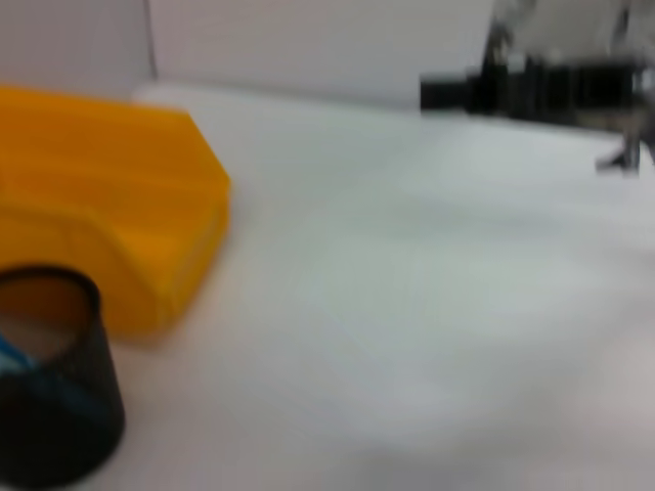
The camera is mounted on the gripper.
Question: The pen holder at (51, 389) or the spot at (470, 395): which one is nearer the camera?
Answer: The pen holder at (51, 389)

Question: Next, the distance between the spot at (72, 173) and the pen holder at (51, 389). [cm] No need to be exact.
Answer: 25 cm

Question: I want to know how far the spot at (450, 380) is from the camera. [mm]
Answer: 419 mm

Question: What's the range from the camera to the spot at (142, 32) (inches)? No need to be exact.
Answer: 30 in

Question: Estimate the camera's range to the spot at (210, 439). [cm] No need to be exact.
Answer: 38 cm

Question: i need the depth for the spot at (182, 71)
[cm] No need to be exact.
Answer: 80 cm

